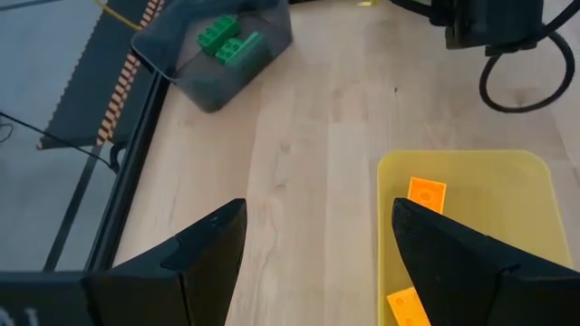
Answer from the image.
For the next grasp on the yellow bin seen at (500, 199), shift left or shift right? right
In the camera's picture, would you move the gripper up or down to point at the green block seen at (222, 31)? up
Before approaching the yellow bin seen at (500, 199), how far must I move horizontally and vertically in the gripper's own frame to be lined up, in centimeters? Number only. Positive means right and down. 18.4, 6.7
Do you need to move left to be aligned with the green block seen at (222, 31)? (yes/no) Yes
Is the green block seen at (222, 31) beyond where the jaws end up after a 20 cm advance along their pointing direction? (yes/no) Yes
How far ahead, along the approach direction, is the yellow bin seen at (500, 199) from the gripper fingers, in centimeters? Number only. 14.9
